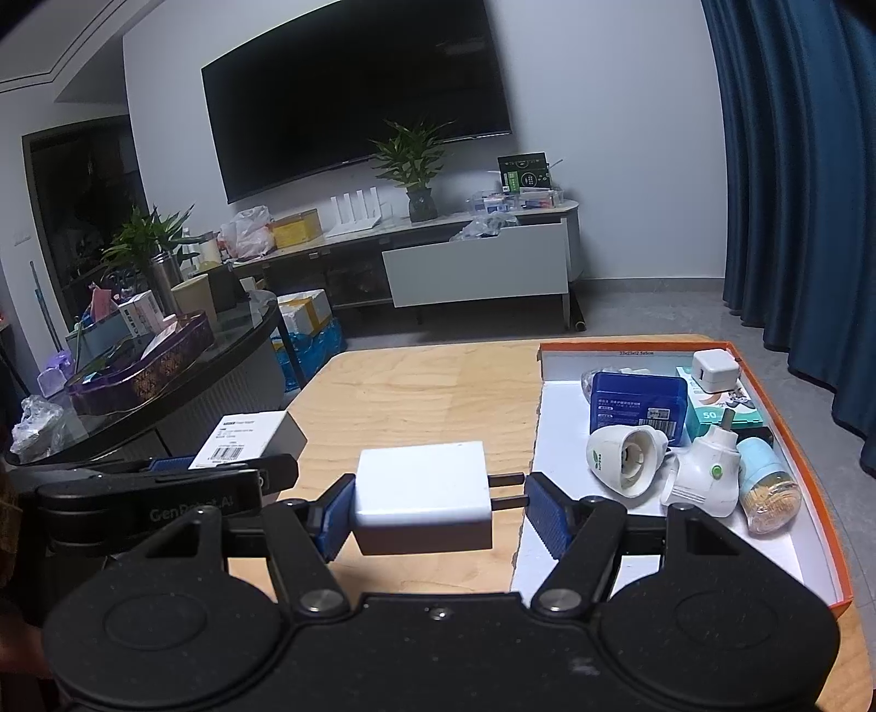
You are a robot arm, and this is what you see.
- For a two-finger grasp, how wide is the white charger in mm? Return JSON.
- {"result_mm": 43}
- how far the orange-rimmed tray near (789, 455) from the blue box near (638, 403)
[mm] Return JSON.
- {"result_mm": 147}
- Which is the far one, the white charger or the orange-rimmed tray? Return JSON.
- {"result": "orange-rimmed tray"}
